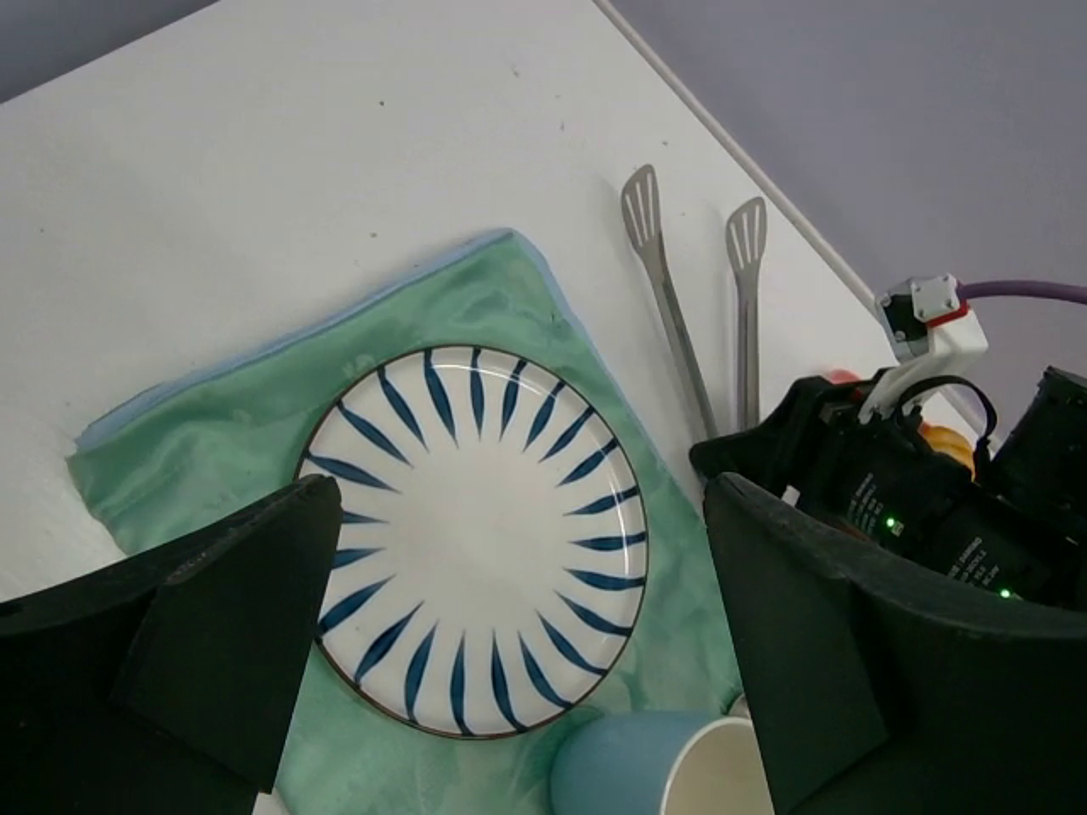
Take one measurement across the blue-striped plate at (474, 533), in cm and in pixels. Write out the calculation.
True span ≈ 20.0 cm
Edges: (454, 347), (502, 734)
Span in pixels = √((502 − 454)² + (734 − 347)²) = 390 px
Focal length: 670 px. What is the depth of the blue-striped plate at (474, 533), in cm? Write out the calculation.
Depth = focal length × true span / span in pixels = 670 × 20.0 / 390 = 34.4 cm
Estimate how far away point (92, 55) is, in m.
0.338
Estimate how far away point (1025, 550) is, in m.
0.279
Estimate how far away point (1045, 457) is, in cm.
27.5
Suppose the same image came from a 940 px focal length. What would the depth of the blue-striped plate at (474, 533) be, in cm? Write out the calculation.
Depth = focal length × true span / span in pixels = 940 × 20.0 / 390 = 48.2 cm
